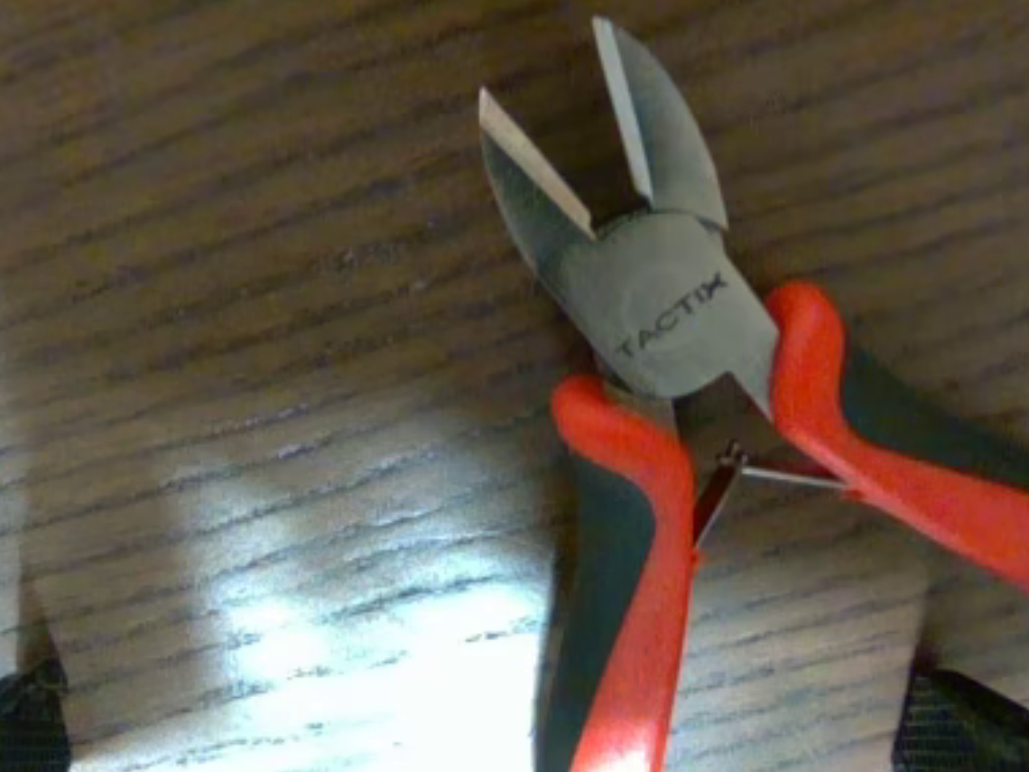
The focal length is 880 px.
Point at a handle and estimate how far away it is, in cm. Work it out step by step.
Position in the image: (618, 662)
Edges: (560, 645), (679, 651)
Apparent span = √((679 - 560)² + (651 - 645)²) = 119 px
Real span ≈ 1.2 cm
Distance from the camera = focal length · real span / apparent span = 880 · 1.2 / 119 = 8.9 cm
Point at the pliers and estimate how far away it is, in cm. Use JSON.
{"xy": [640, 277], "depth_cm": 7.6}
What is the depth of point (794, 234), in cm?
7.8
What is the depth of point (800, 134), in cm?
7.6
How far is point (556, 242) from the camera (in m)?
0.076
